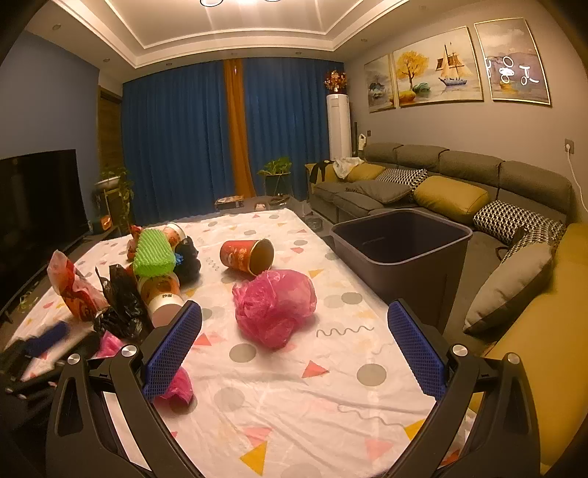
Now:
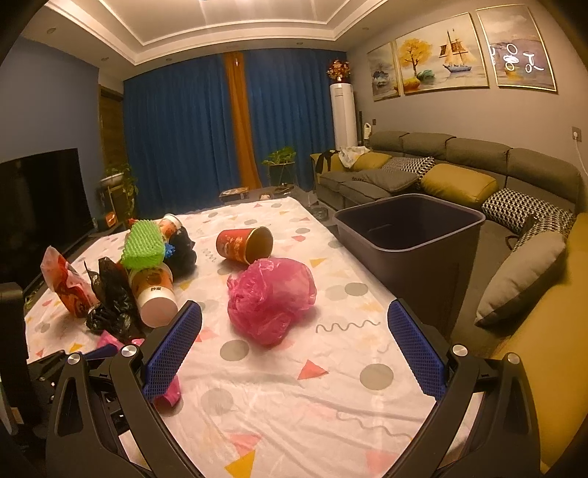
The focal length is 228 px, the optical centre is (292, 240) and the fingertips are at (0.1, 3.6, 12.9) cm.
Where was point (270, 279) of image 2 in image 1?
[276, 289]
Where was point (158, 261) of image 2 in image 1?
[169, 270]
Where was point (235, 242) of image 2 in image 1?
[238, 253]
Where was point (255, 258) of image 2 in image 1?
[262, 269]
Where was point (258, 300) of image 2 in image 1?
[268, 307]
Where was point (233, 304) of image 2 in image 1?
[241, 311]
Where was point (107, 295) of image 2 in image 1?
[118, 301]
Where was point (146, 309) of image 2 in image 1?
[157, 315]
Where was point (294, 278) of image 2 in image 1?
[296, 287]
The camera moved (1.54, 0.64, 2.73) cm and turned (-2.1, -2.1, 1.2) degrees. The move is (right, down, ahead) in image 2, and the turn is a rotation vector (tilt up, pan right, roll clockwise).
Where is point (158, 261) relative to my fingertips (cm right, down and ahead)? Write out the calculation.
Same point in image 1: (169, 270)
Lens distortion: too large to triangulate
Depth ≈ 25.2 cm
Right of the camera ≈ -17.0 cm
Down from the camera ≈ 2.8 cm
Offset = (right, down, depth) - fingertips = (-17.0, 2.8, 25.2) - (0.1, 3.6, 12.9) = (-17.1, -0.8, 12.3) cm
Is that point where the fingertips would close? no
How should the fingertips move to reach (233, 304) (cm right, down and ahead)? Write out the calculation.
Same point in image 1: (241, 311)
Lens distortion: small
Without the rotation = (241, 311) rotated by (2.1, 2.1, -1.2) degrees = (252, 302)
Disparity in x = 252 - 233 = 19 px
Pixels from centre = 252 - 292 = -40 px
Depth = (focal length * move right - pixels from centre * move ahead) / disparity = (228 * 1.54 - (-40) * 2.73) / 19 = (351.12 - (-109.2)) / 19 = 460.32 / 19 = 24.2 cm
Right of the camera ≈ -6.6 cm
Down from the camera ≈ 7.2 cm
Offset = (right, down, depth) - fingertips = (-6.6, 7.2, 24.2) - (0.1, 3.6, 12.9) = (-6.7, 3.6, 11.3) cm
Is that point where the fingertips would close? no
